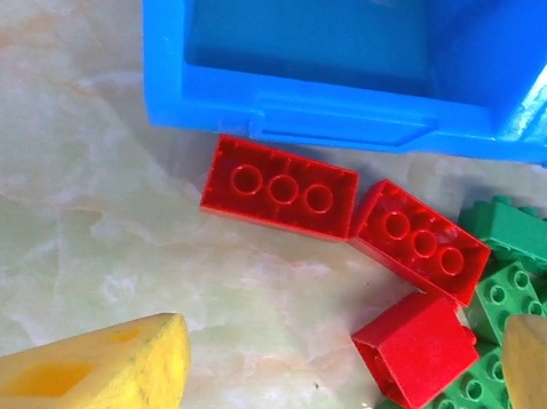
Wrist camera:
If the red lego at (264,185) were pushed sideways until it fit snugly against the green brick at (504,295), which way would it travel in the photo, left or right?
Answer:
right
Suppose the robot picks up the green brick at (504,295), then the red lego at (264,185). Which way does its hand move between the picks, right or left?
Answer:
left
